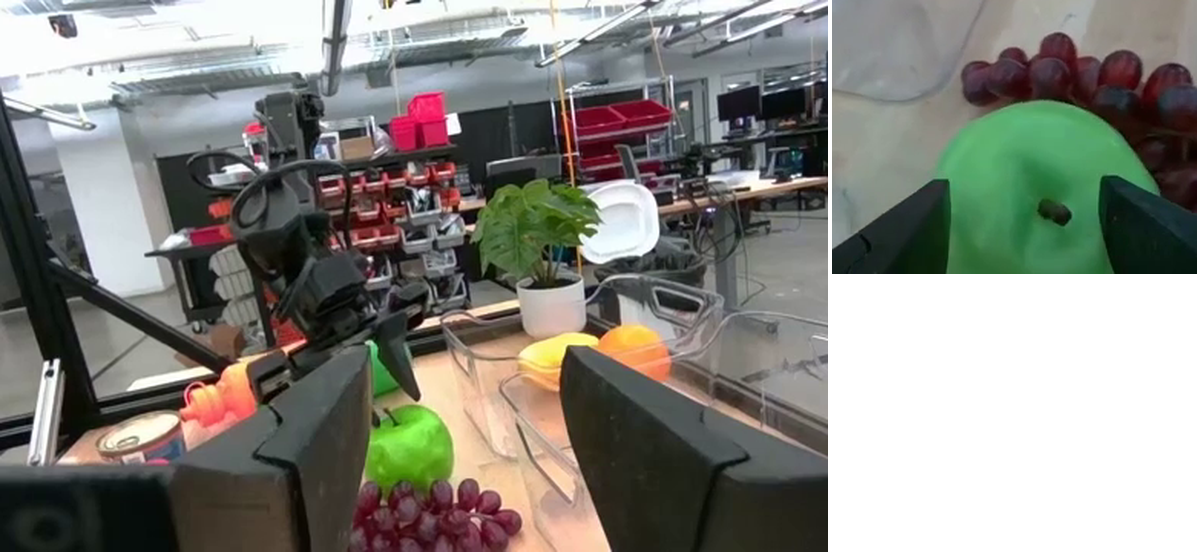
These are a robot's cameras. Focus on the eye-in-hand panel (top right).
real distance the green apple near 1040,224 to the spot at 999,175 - 0.02 meters
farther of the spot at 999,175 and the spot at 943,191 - the spot at 999,175
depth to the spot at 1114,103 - 0.17 meters
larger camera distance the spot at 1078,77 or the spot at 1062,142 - the spot at 1078,77
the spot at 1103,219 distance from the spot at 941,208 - 0.04 meters
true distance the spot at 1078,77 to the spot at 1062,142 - 0.06 meters
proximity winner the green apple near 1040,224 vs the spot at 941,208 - the spot at 941,208
